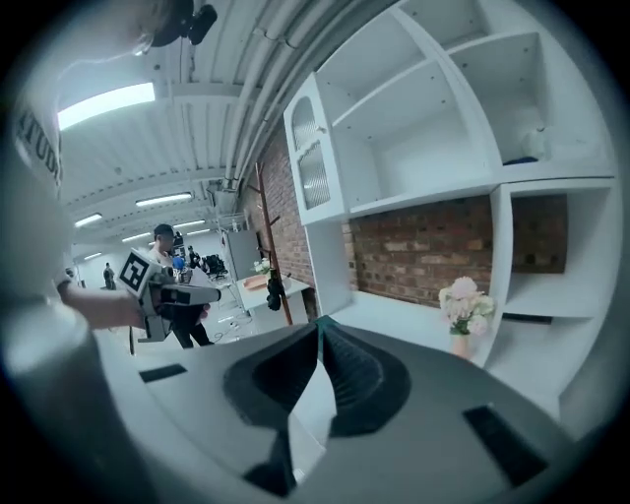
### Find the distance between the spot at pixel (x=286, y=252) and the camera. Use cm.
about 174.3 cm

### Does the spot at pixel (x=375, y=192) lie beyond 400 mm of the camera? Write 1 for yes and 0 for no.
1

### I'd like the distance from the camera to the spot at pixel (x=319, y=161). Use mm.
about 522 mm

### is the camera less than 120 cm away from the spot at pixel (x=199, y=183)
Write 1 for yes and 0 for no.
0

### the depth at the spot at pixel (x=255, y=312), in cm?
about 109.8 cm

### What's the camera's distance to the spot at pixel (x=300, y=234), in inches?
about 55.0 in

